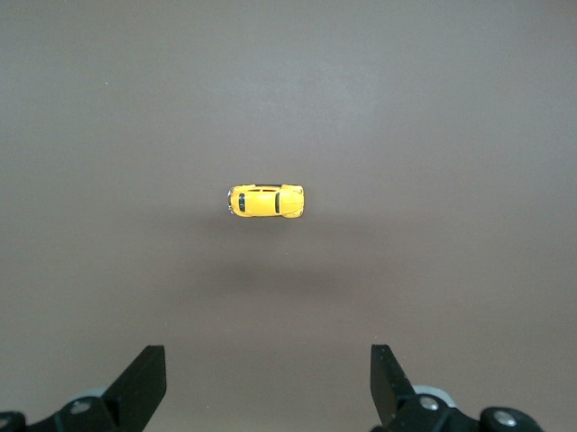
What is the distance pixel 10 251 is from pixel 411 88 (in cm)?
65.2

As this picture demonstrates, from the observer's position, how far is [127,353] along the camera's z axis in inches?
22.64

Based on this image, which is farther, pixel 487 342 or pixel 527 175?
pixel 487 342

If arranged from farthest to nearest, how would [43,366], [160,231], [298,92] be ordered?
[43,366], [160,231], [298,92]

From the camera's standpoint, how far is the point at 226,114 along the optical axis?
1.623ft

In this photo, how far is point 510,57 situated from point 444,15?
0.11 m

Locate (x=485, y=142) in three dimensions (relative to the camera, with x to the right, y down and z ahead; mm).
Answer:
(279, -111, 498)

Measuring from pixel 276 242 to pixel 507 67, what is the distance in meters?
0.41

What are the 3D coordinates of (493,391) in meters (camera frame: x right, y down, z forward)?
(0.340, 0.290, 0.582)

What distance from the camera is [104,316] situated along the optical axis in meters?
0.56

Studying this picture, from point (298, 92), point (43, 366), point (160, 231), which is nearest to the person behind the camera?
point (298, 92)

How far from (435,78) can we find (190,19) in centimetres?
34.5

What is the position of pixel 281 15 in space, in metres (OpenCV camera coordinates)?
(-0.013, -0.275, 0.466)

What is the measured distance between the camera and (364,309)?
0.55 m

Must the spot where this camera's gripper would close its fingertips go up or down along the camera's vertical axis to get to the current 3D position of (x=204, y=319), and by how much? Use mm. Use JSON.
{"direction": "down", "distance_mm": 99}

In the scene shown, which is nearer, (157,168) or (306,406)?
(157,168)

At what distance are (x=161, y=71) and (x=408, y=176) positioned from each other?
1.250ft

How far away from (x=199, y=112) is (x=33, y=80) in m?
0.24

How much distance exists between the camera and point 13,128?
0.50 metres

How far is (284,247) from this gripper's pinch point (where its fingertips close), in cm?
37.1

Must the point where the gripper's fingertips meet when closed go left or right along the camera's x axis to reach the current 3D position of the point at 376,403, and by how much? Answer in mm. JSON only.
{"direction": "right", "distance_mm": 46}

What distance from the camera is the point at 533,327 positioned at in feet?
1.83

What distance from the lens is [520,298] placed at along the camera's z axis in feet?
1.79

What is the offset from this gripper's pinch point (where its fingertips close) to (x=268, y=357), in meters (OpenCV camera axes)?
(-0.028, 0.165, 0.409)

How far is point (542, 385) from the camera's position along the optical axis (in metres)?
0.58

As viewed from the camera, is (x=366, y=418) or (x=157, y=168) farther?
(x=366, y=418)

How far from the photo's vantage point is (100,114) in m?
0.50
